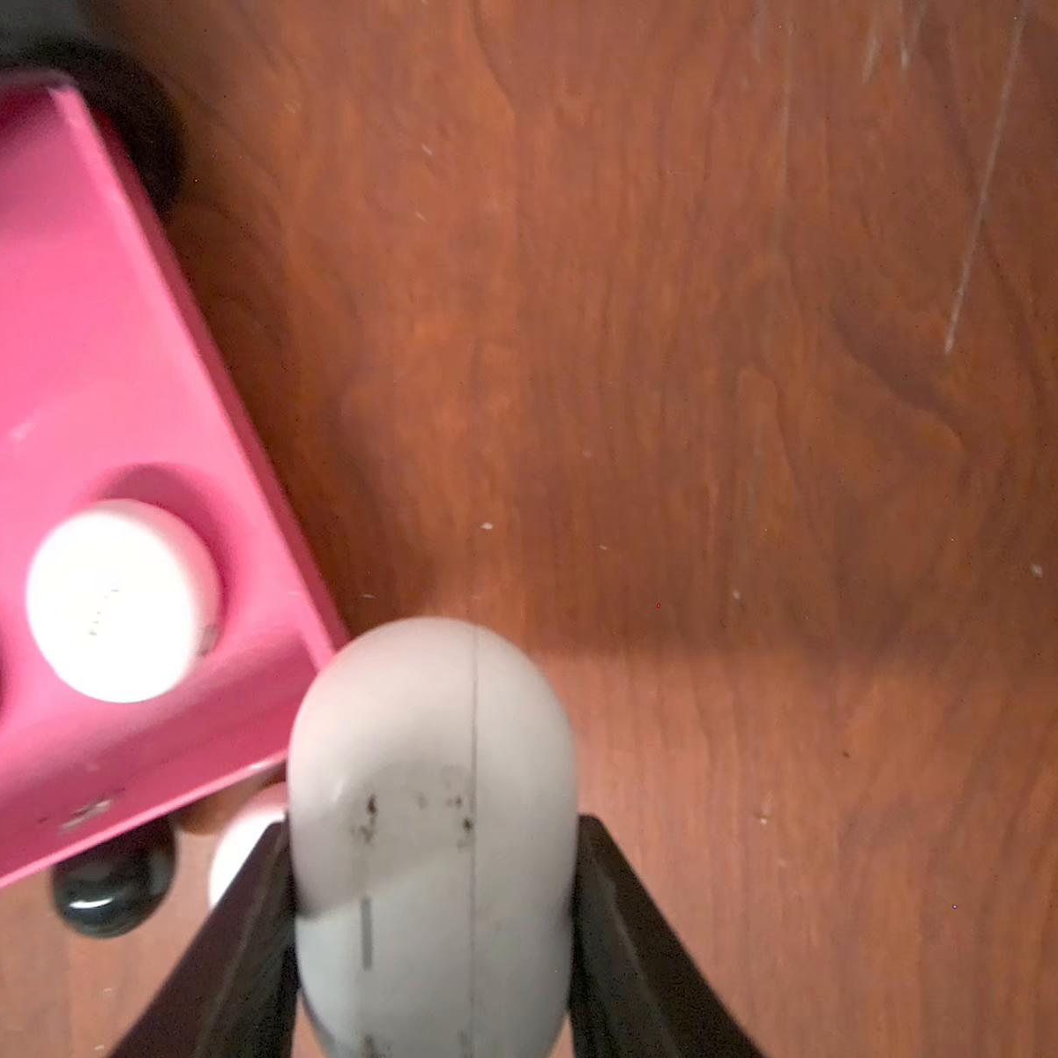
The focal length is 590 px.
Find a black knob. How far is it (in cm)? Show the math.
Location: (108, 883)
Edge pixels: (101, 843), (139, 924)
Apparent span = √((139 - 101)² + (924 - 843)²) = 89 px
Real span ≈ 2.2 cm
Distance from the camera = focal length · real span / apparent span = 590 · 2.2 / 89 = 14.6 cm
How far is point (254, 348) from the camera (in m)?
0.166
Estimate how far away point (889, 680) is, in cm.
14.1
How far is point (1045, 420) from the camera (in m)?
0.133
